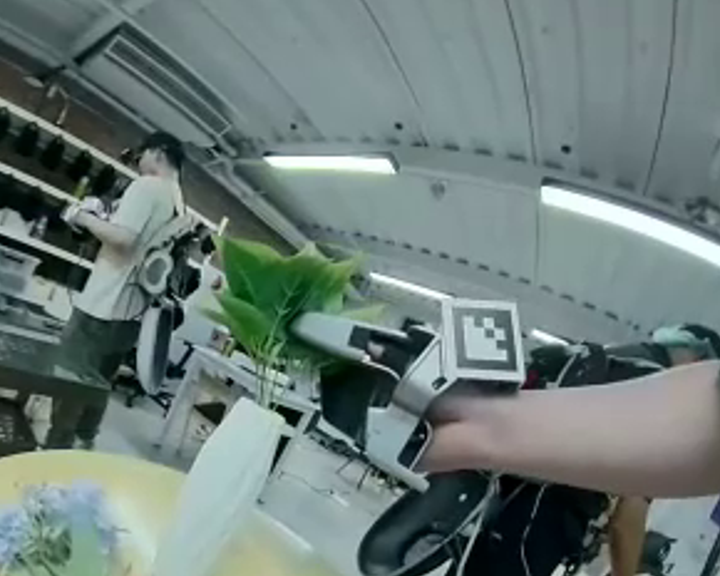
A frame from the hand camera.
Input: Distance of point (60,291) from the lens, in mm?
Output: Roughly 2409 mm
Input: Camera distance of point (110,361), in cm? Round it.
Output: Roughly 144 cm
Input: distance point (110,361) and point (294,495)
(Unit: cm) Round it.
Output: Roughly 197 cm
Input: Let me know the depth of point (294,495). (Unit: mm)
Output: Roughly 2710 mm
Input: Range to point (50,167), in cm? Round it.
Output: Roughly 225 cm
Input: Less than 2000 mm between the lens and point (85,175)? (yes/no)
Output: No
